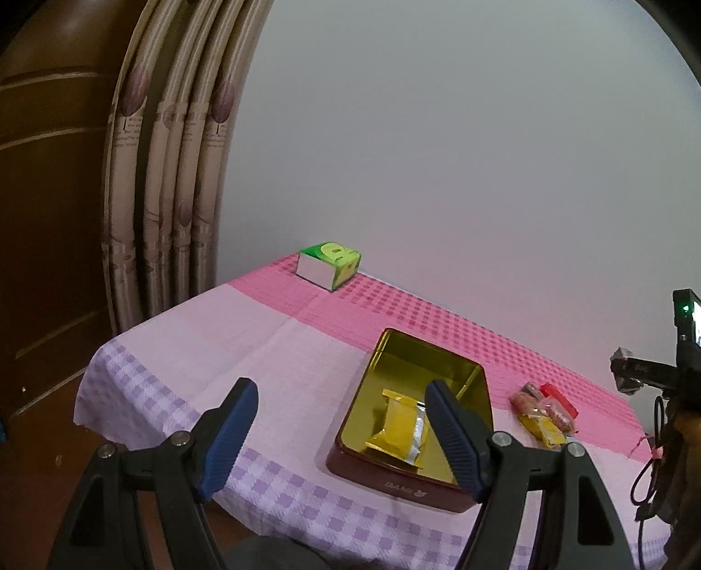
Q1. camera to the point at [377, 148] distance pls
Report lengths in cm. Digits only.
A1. 63.1

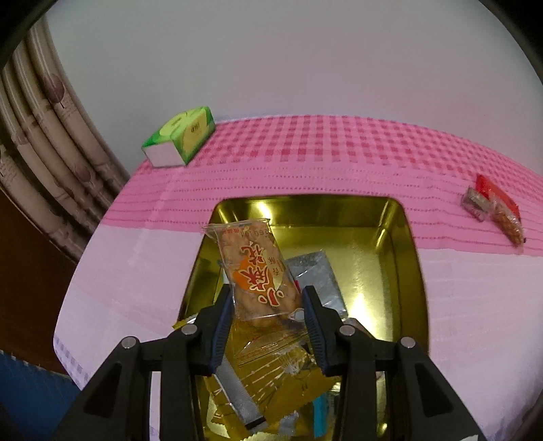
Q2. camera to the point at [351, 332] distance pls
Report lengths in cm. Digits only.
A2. 7.0

